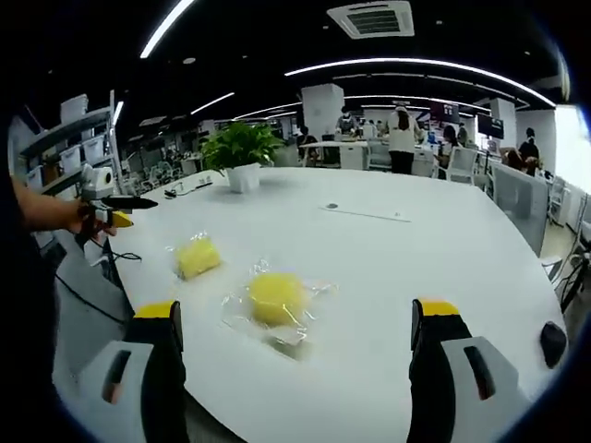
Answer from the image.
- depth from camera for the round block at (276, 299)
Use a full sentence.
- From where the picture was taken, the round block at (276, 299) is about 10.0in away.
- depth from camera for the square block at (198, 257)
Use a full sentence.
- From where the picture was taken, the square block at (198, 257) is about 14.1in away.
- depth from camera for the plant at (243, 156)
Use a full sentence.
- From where the picture was taken, the plant at (243, 156) is about 30.9in away.
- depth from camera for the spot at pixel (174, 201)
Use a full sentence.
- From where the picture was taken, the spot at pixel (174, 201) is about 36.3in away.
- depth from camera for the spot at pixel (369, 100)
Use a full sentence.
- From where the picture was taken, the spot at pixel (369, 100) is about 201.2in away.
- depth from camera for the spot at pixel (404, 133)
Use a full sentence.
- From where the picture was taken, the spot at pixel (404, 133) is about 83.5in away.
